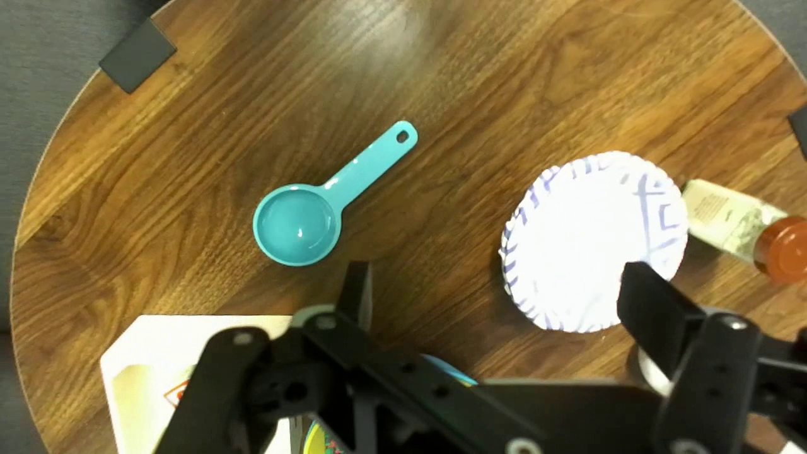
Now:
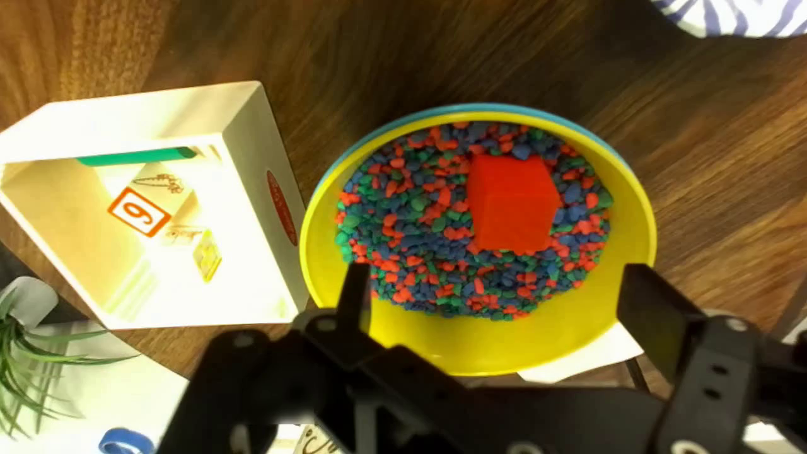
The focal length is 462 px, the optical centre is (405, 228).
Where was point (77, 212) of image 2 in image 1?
[137, 395]
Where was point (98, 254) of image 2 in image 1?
[139, 429]
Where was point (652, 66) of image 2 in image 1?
[524, 330]
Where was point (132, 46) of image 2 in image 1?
[220, 289]
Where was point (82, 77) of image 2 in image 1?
[175, 302]
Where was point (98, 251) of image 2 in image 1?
[140, 426]
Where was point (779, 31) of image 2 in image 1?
[579, 330]
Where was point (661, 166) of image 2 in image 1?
hidden
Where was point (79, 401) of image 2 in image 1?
out of view
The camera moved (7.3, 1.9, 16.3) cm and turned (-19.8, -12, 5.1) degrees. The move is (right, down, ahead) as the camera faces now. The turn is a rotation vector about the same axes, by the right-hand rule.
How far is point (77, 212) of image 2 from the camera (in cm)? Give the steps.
Same point in image 1: (137, 395)
Lens distortion: small
Corrected for the turn = (137, 395) rotated by (19.8, 12, -5.1) degrees = (273, 237)
Shift in x = 273 - 77 = 196 px
Pixels from centre = 273 - 405 = -132 px
Depth = (focal length * move right - pixels from centre * move ahead) / shift = (462 * 7.3 - (-132) * 16.3) / 196 = (3372.6 - (-2151.6)) / 196 = 5524.2 / 196 = 28.2 cm
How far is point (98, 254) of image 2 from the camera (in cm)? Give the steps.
Same point in image 1: (139, 429)
Lens distortion: small
Corrected for the turn = (139, 429) rotated by (19.8, 12, -5.1) degrees = (281, 264)
Shift in x = 281 - 98 = 183 px
Pixels from centre = 281 - 405 = -124 px
Depth = (focal length * move right - pixels from centre * move ahead) / shift = (462 * 7.3 - (-124) * 16.3) / 183 = (3372.6 - (-2021.2)) / 183 = 5393.8 / 183 = 29.5 cm
